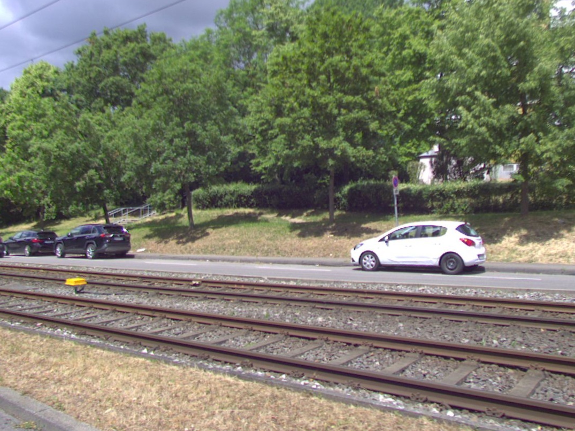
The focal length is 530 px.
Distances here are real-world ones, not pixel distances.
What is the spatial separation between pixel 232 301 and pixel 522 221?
41.8ft

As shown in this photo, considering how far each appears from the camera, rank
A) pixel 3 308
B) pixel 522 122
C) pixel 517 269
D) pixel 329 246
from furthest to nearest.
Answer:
1. pixel 329 246
2. pixel 522 122
3. pixel 517 269
4. pixel 3 308

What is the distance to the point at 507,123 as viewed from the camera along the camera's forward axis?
57.2 ft

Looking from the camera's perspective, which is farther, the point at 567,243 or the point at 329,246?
the point at 329,246

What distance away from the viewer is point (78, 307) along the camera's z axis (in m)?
10.4

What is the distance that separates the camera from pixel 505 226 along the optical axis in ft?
62.3

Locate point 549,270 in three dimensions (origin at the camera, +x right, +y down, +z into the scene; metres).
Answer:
(7.27, 1.50, 14.93)

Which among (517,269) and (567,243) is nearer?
(517,269)

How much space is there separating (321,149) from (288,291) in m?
12.5

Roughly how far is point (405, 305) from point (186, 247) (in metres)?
19.4

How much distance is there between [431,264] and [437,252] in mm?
413

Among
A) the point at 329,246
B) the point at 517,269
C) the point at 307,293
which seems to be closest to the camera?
the point at 307,293

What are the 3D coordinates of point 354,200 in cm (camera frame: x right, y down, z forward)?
(370, -77, 2938)

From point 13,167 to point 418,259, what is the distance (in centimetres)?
3417

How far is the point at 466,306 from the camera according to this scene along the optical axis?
9.20 m

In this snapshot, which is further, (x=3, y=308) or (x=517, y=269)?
(x=517, y=269)

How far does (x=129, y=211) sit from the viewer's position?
166ft

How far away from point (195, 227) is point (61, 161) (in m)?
9.11

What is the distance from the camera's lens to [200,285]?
1365 cm

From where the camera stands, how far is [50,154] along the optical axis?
30.0 meters

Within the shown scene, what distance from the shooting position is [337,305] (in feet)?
30.6

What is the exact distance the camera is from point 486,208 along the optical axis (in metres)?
24.4

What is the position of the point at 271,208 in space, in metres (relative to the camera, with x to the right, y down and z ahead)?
(-1.01, -0.42, 33.79)
